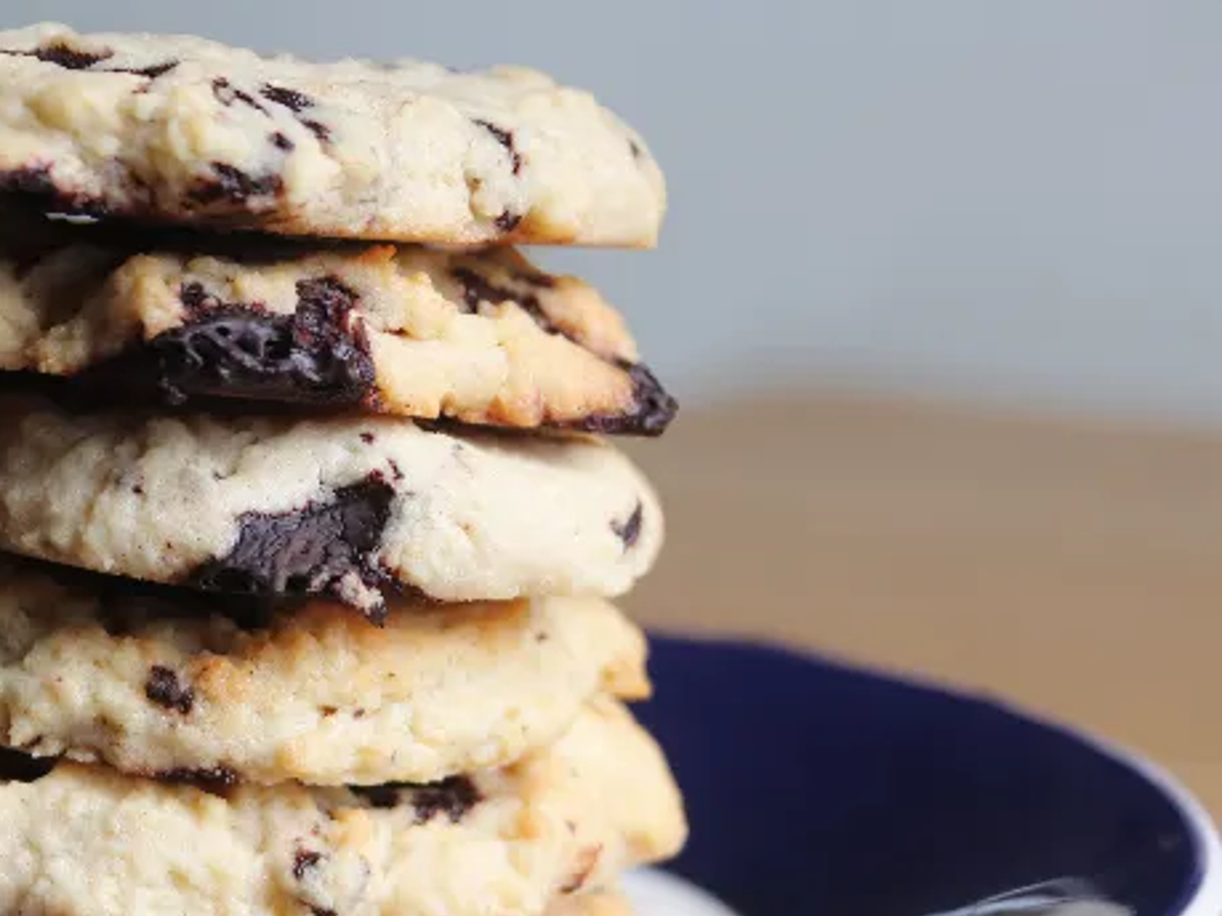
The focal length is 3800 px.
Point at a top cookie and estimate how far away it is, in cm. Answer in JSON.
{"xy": [238, 145], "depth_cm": 29.0}
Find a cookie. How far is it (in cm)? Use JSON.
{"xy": [219, 837], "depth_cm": 30.6}
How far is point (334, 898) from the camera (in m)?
0.306
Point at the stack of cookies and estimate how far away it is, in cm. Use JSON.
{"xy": [222, 571], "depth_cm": 29.7}
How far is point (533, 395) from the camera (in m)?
0.308
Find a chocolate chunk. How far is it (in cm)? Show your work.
Position in the image: (264, 350)
Edge pixels: (113, 363), (368, 347)
Apparent size = sqrt((368 - 113)**2 + (363 - 347)**2) = 256 px
Real size ~ 2.0 cm
Distance from the camera = focal length * real size / apparent size = 3800 * 2.0 / 256 = 29.7 cm
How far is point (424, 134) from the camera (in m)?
0.299
